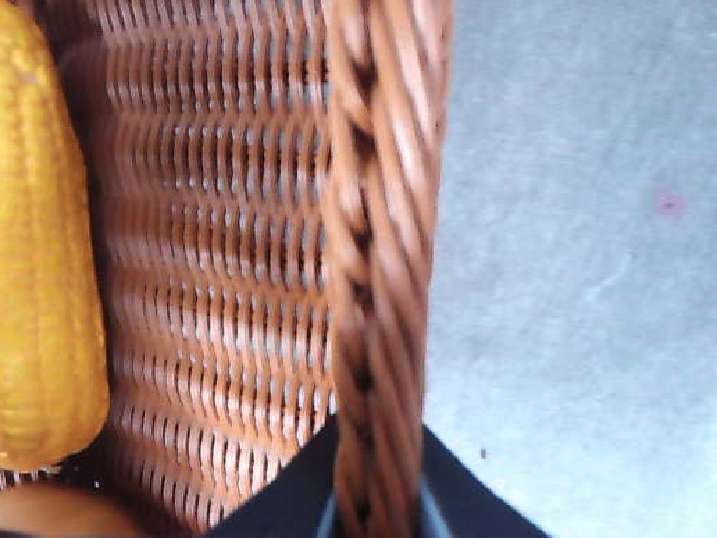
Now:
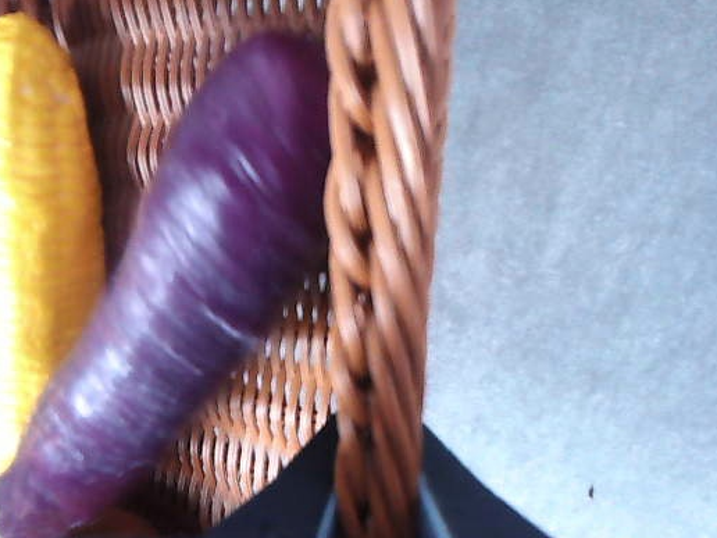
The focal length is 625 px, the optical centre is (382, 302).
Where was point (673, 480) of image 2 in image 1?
[556, 433]
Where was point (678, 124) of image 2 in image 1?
[526, 96]
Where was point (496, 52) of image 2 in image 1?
hidden
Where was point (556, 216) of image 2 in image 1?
hidden
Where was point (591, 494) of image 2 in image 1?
[485, 455]
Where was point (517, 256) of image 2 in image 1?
hidden
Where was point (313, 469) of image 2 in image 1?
on the gripper
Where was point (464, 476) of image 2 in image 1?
on the gripper
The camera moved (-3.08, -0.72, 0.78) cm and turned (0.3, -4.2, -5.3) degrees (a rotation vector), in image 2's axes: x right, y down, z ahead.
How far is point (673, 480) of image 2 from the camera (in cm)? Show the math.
Match in image 1: (556, 433)
Lens distortion: small
Corrected for the turn = (556, 433) rotated by (-0.3, 4.2, 5.3) degrees = (593, 458)
Parallax in x = 593 - 673 = -80 px
Pixels from centre = 593 - 382 = 211 px
Depth = (focal length × move right - pixels from centre × move ahead) / parallax = (625 × (-3.08) - 211 × 0.78) / (-80) = (-1925 - 164.58) / (-80) = -2089.58 / (-80) = 26.1 cm
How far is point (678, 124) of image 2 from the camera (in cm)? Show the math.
Match in image 1: (526, 96)
Lens distortion: small
Corrected for the turn = (526, 96) rotated by (-0.3, 4.2, 5.3) degrees = (594, 112)
Parallax in x = 594 - 678 = -84 px
Pixels from centre = 594 - 382 = 212 px
Depth = (focal length × move right - pixels from centre × move ahead) / parallax = (625 × (-3.08) - 212 × 0.78) / (-84) = (-1925 - 165.36) / (-84) = -2090.36 / (-84) = 24.9 cm
